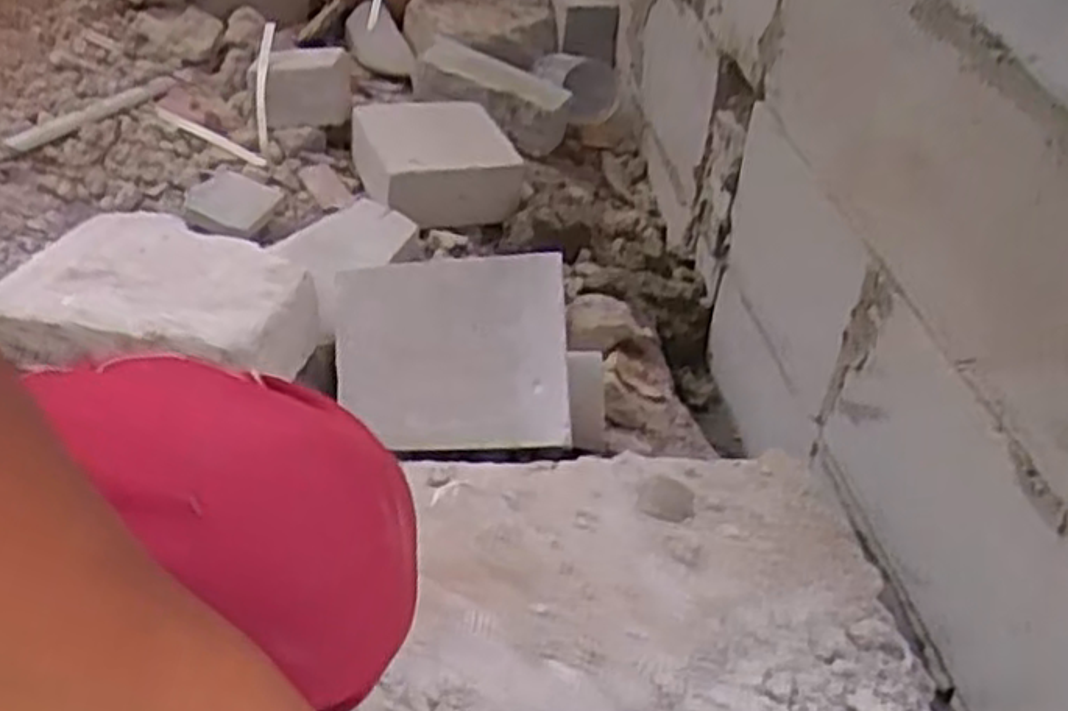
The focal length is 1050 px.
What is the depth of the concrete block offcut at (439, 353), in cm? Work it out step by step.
Opposite edges: (336, 351), (566, 351)
Physical span: about 18.7 cm
Span in the image = 566 - 336 = 230 px
Distance = focal length * physical span / span in the image = 1050 * 18.7 / 230 = 85.4 cm
